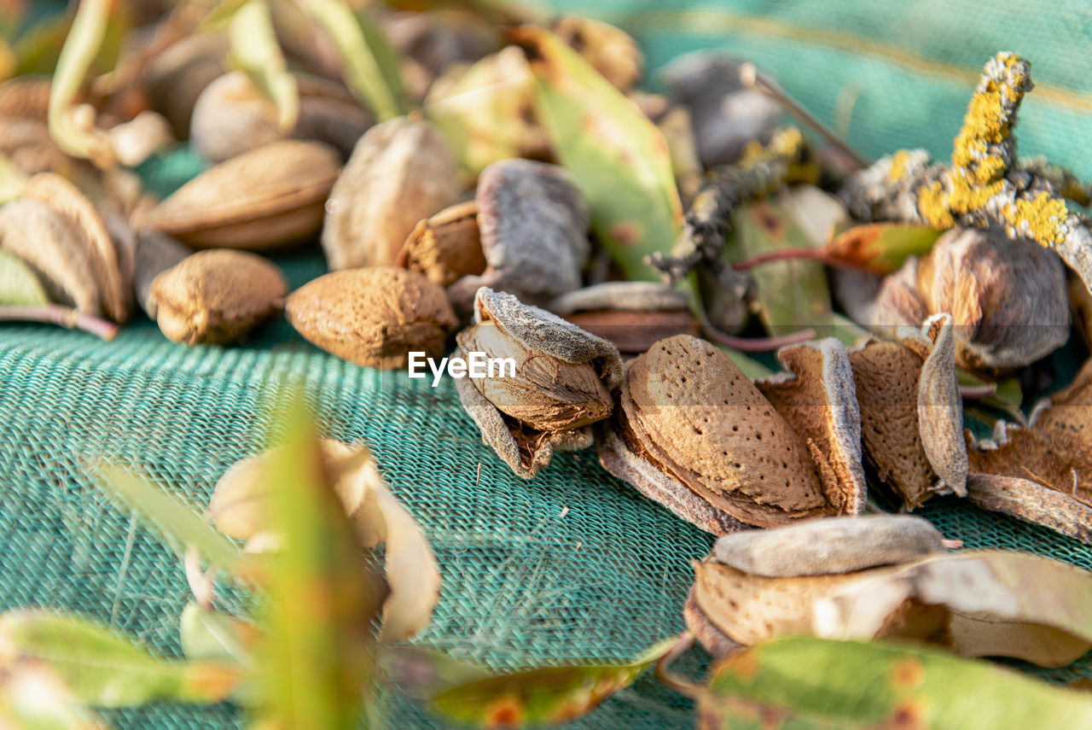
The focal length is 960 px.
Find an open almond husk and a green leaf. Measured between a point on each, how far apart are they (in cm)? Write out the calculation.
Open almond husk: pixel (738, 437), depth ≈ 13.8 cm
Green leaf: pixel (606, 153), depth ≈ 19.0 cm
Gap in the image plane ≈ 5.4 cm
Depth gap = 19.0 − 13.8 = 5.2 cm
Total distance = √(gap in the image plane² + depth gap²) = √(5.4² + 5.2²) = 7.5 cm
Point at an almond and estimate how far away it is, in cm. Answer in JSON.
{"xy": [253, 199], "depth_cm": 18.5}
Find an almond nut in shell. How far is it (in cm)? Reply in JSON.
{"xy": [537, 382], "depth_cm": 13.8}
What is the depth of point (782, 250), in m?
0.180
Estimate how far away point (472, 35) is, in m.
0.240
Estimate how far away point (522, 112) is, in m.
0.201
